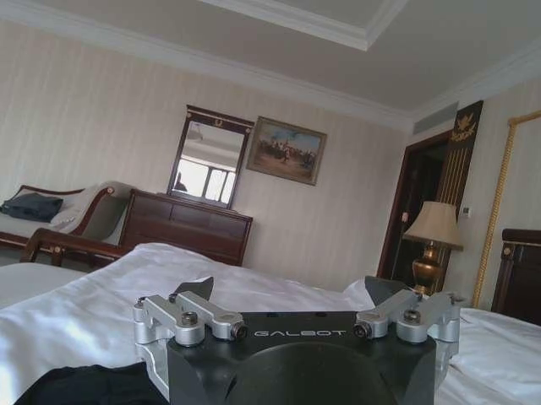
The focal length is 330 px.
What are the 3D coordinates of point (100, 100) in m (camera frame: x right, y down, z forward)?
(-1.819, -1.128, 3.510)

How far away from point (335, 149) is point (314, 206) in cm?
68.9

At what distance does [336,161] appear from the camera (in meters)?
3.800

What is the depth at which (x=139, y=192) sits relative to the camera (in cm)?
308.2

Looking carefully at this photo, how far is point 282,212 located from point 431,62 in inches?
78.74

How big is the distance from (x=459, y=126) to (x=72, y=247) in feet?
10.043

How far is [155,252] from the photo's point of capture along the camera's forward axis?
146.8 centimetres

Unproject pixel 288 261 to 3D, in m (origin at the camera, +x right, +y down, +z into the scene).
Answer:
(0.188, 0.605, 3.716)

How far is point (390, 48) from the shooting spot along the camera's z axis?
2728mm

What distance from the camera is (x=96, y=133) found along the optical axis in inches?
137.87

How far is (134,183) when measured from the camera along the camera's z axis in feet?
11.606

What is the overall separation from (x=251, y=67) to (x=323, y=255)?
7.340ft

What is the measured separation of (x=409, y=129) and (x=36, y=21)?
4.203 metres

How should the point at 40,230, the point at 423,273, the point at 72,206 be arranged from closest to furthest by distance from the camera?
the point at 40,230 → the point at 423,273 → the point at 72,206

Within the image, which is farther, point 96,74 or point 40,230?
point 96,74

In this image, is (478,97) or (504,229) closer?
(504,229)

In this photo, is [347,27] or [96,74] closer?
[347,27]

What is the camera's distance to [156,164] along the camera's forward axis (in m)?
3.569

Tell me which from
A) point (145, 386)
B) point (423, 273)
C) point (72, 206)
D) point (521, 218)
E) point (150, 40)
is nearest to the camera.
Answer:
point (145, 386)

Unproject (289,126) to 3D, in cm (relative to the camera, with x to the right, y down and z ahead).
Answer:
(19.9, -89.7, 373.2)

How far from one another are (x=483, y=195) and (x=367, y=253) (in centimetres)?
158.3

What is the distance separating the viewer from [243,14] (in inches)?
108.17

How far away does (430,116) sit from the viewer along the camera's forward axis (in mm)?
3483
